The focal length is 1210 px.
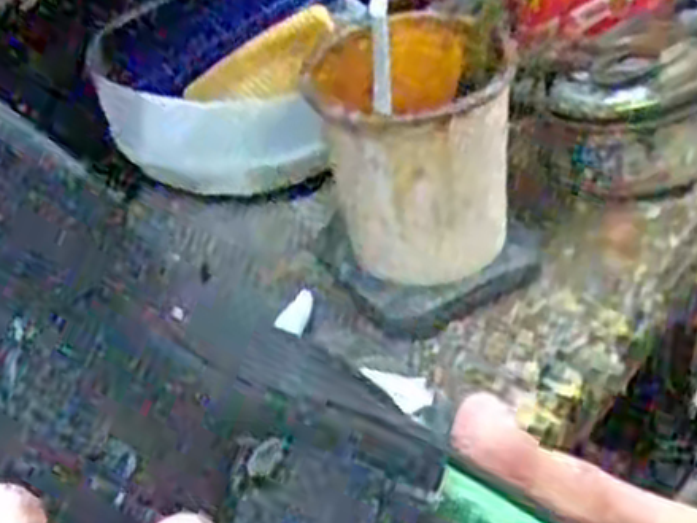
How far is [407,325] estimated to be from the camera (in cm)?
56.4

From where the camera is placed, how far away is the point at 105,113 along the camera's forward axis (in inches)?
25.09

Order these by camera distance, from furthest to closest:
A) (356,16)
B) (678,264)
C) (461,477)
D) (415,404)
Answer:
(356,16)
(678,264)
(415,404)
(461,477)

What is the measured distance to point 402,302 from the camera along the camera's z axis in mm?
569

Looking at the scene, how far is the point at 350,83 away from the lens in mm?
571

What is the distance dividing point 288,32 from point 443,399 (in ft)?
0.638

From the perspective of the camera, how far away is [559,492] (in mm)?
250

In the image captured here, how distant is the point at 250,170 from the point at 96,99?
0.085 metres

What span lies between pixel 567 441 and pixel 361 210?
5.50 inches

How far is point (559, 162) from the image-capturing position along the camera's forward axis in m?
0.605

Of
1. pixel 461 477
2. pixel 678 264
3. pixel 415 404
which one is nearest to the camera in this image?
pixel 461 477

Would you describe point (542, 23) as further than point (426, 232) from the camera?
Yes

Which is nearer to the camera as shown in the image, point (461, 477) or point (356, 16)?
point (461, 477)

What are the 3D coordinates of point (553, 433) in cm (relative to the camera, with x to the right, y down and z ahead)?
(9.1, 7.6, 53.1)

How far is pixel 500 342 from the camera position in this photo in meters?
0.553

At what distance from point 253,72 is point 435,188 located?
133 millimetres

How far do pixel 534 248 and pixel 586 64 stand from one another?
0.356 ft

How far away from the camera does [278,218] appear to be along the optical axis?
64.3 centimetres

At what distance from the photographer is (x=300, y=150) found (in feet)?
2.068

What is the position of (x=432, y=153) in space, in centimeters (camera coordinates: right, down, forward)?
(3.6, -4.6, 51.7)

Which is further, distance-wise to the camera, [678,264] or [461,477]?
[678,264]

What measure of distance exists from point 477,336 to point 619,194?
11.5cm

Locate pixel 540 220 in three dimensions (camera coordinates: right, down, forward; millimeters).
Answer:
(96, -21, 602)
